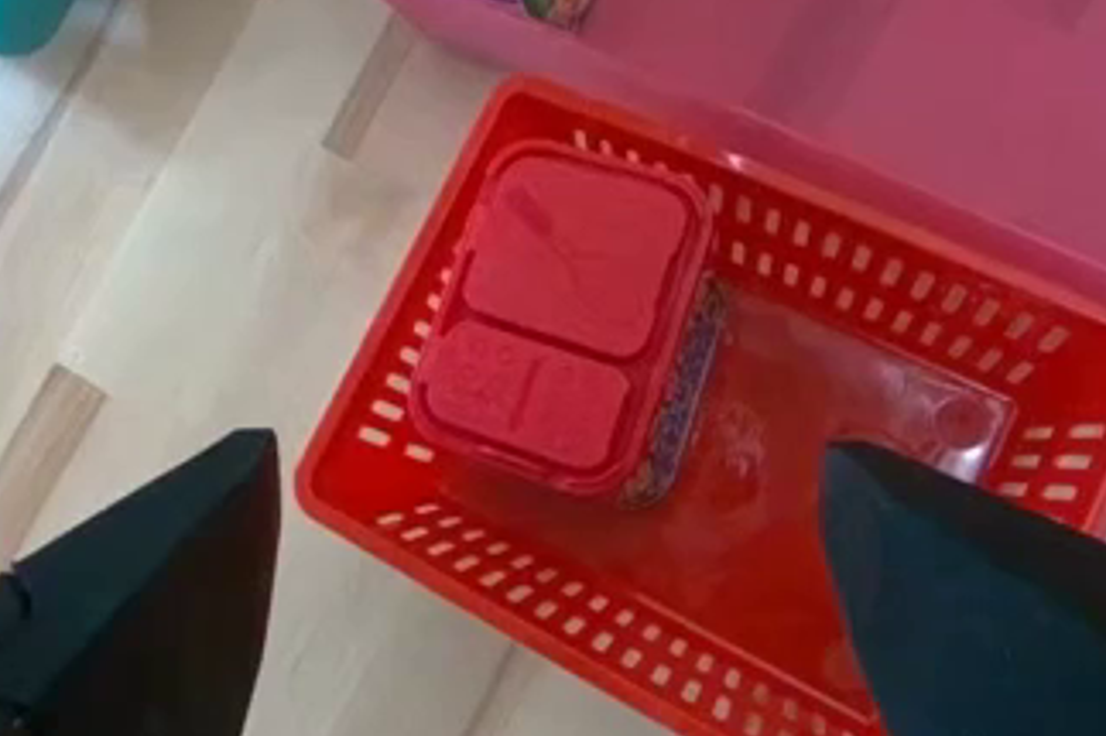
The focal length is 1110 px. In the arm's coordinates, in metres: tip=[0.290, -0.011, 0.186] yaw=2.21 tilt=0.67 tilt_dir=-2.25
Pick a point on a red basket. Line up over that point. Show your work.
Red basket: at (672, 597)
Where the gripper would land: (635, 569)
Offset right in the image: about 0.009 m
Offset up in the image: about -0.007 m
Image right, in the arm's axes = (cos(yaw), sin(yaw)) = (cos(2.21), sin(2.21)) = (-0.597, 0.803)
Image up, in the arm's axes = (-sin(yaw), cos(yaw)) = (-0.803, -0.597)
Move = offset right * image right + offset up * image up = 0.009 * (-0.597, 0.803) + (-0.007) * (-0.803, -0.597) = (0.000, 0.011) m
New position = tip + move = (0.290, -0.011) + (0.000, 0.011) = (0.290, 0.000) m
Distance to move = sqrt(0.000^2 + 0.011^2) = 0.011 m
Lined up already (within 0.02 m)? 0.011 < 0.02, so yes
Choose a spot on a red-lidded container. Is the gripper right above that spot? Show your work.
Red-lidded container: at (583, 248)
Where the gripper would land: (635, 569)
Offset right in the image: about -0.003 m
Offset up in the image: about 0.057 m
Image right, in the arm's axes = (cos(yaw), sin(yaw)) = (cos(2.21), sin(2.21)) = (-0.597, 0.803)
Image up, in the arm's axes = (-sin(yaw), cos(yaw)) = (-0.803, -0.597)
Move = offset right * image right + offset up * image up = -0.003 * (-0.597, 0.803) + 0.057 * (-0.803, -0.597) = (-0.044, -0.036) m
New position = tip + move = (0.290, -0.011) + (-0.044, -0.036) = (0.246, -0.047) m
Distance to move = sqrt((-0.044)^2 + (-0.036)^2) = 0.057 m
Lined up (within 0.02 m)? 0.057 >= 0.02, so no
